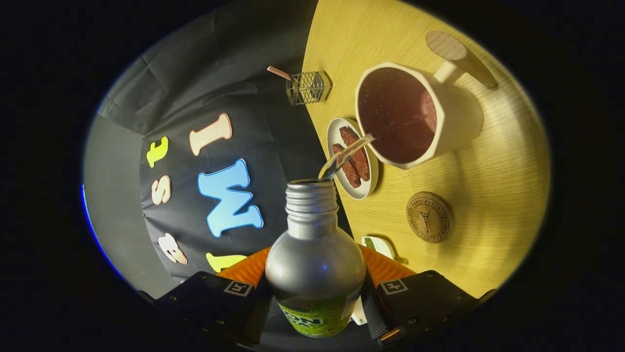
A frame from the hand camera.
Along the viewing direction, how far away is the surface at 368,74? 7.8 centimetres.
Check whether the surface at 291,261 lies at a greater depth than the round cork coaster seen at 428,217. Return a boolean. False
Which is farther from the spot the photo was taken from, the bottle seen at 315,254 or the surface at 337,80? The surface at 337,80.
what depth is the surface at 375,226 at 33.7 centimetres.
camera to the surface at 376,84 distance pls 9.0 centimetres.
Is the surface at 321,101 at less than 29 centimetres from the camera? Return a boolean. False
